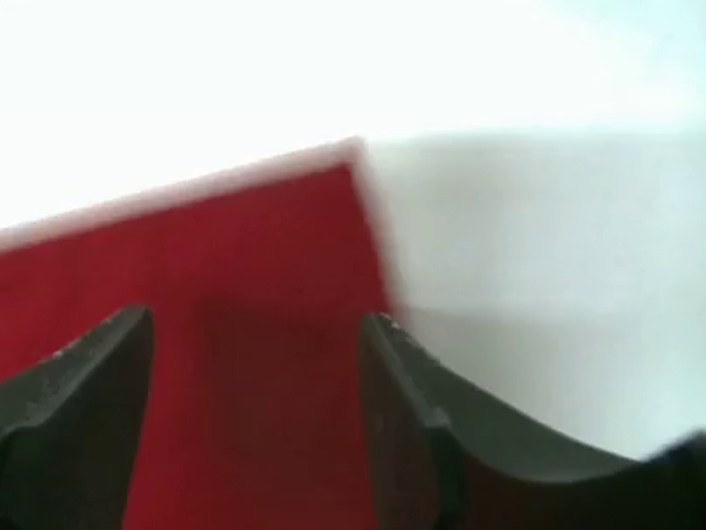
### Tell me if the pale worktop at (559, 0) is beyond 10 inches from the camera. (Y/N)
N

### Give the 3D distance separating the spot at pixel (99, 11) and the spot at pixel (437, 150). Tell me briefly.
That's roughly 3.4 inches.

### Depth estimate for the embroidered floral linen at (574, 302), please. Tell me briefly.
I can't find the embroidered floral linen in this picture.

